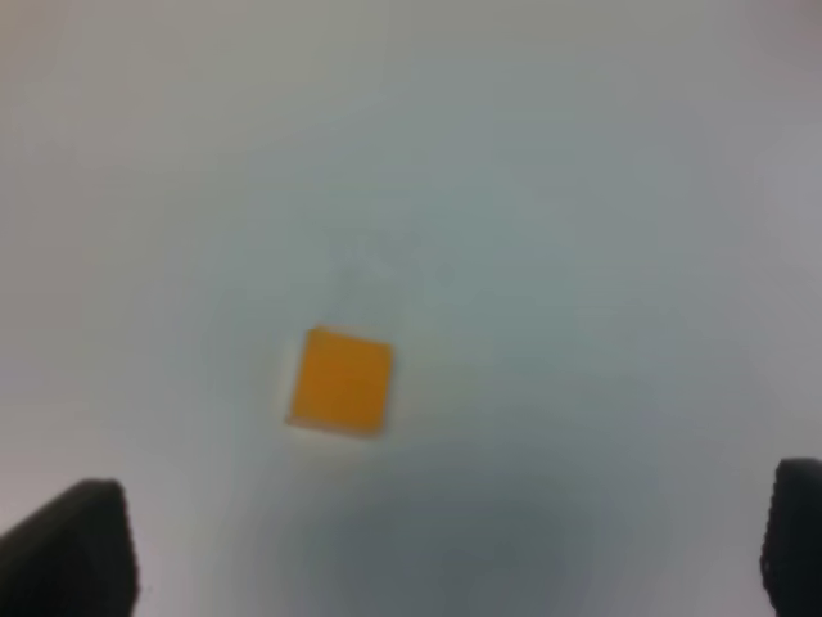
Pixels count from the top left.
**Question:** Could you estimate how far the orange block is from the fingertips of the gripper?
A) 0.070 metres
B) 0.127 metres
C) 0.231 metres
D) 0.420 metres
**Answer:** C

